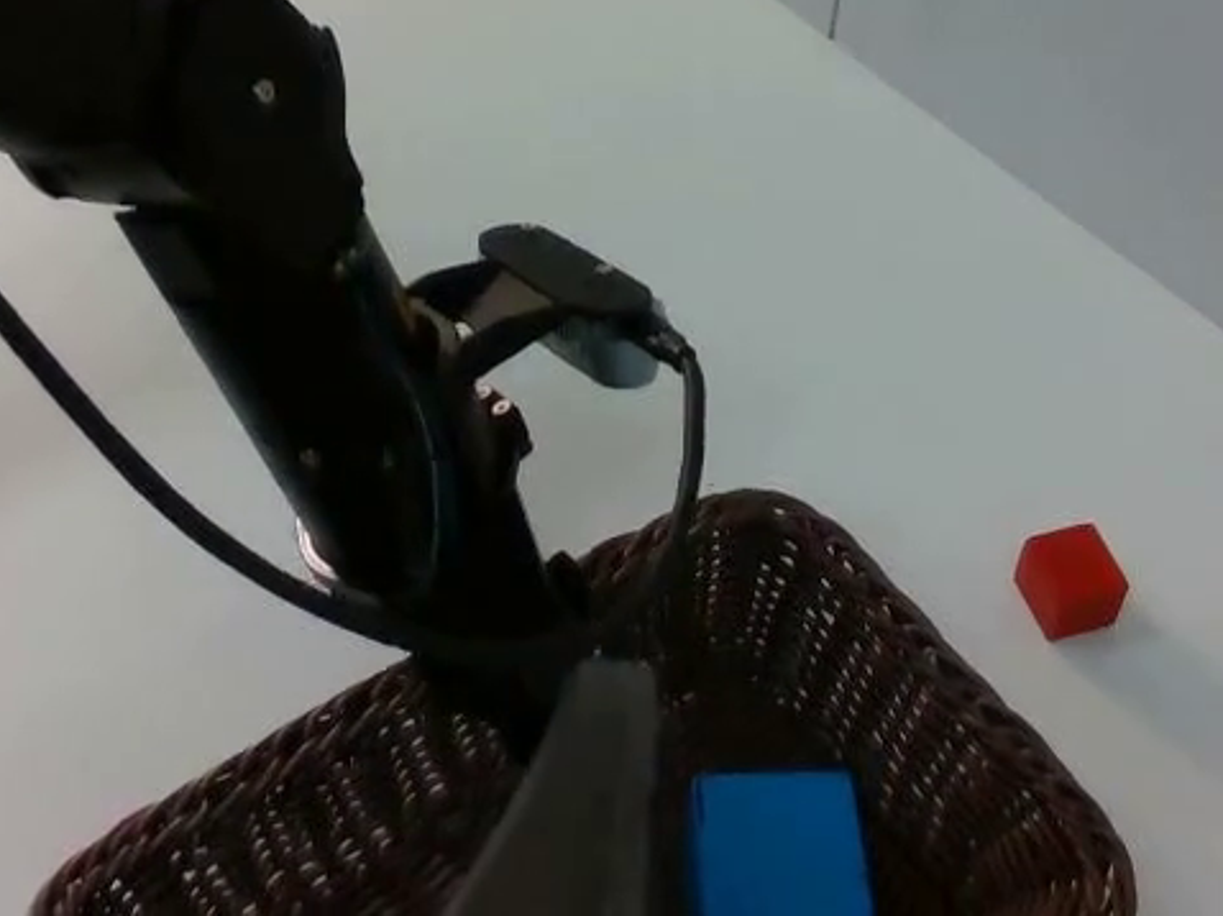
What width must the gripper clear to close on the red block at pixel (1070, 582)?
A: 4 centimetres
B: 6 centimetres
A
What's the distance between the blue block at pixel (776, 848) and the red block at pixel (1070, 582)?
A: 25 centimetres
B: 18 centimetres
C: 12 centimetres
D: 35 centimetres
B
Which of these two is further from the camera: the blue block at pixel (776, 848), the red block at pixel (1070, 582)?
A: the red block
B: the blue block
A
